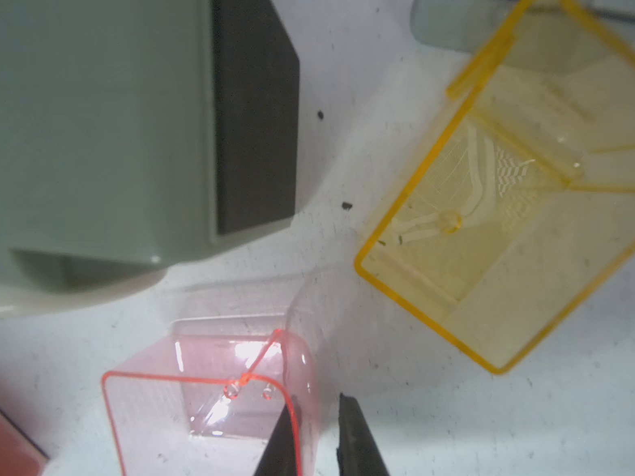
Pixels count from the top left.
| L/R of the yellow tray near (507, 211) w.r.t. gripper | Right. |
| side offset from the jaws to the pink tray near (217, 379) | Left by 3.8 cm. |
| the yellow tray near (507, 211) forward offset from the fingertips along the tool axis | 1.8 cm. |
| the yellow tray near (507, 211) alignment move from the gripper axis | Right by 5.8 cm, then up by 6.1 cm. |
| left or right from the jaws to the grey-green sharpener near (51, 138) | Left. |
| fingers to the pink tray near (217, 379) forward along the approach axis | 1.3 cm. |
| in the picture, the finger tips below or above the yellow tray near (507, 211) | Below. |
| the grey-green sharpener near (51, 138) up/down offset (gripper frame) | Up by 8.3 cm. |
